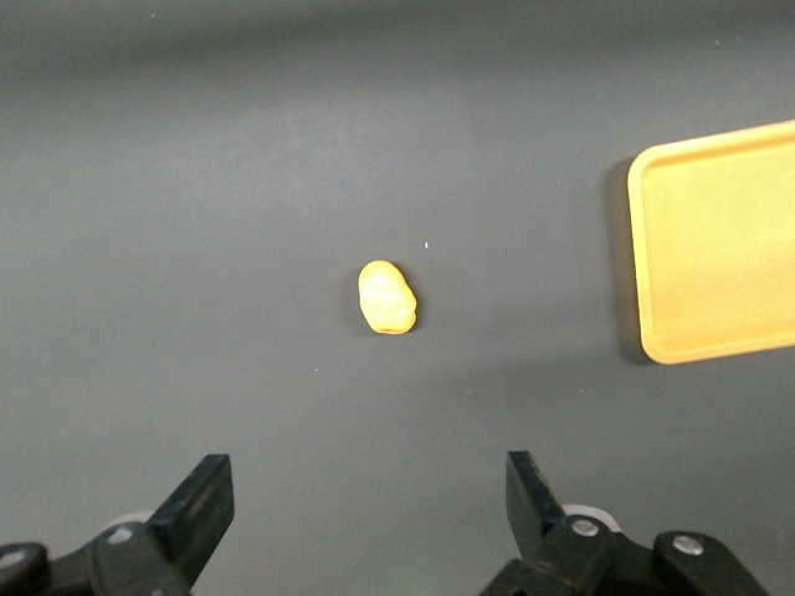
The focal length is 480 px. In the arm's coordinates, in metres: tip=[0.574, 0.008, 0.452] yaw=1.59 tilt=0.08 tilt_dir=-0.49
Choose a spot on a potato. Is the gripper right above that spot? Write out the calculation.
Potato: pixel (388, 299)
Going straight down, the gripper lands at: (407, 299)
Gap right in the picture ≈ -0.023 m
Gap up in the picture ≈ 0.000 m
Picture right, in the arm's axes = (cos(yaw), sin(yaw)) = (cos(1.59), sin(1.59)) = (-0.019, 1.000)
Picture up, in the arm's axes = (-sin(yaw), cos(yaw)) = (-1.000, -0.019)
Move = gap right × picture right + gap up × picture up = -0.023 × (-0.019, 1.000) + 0.000 × (-1.000, -0.019) = (0.000, -0.023) m
Goal = tip + move = (0.574, 0.008) + (0.000, -0.023) = (0.574, -0.015) m
Length of the move = √(0.000² + (-0.023)²) = 0.023 m
Lined up (within 0.02 m)? 0.023 ≥ 0.02, so no
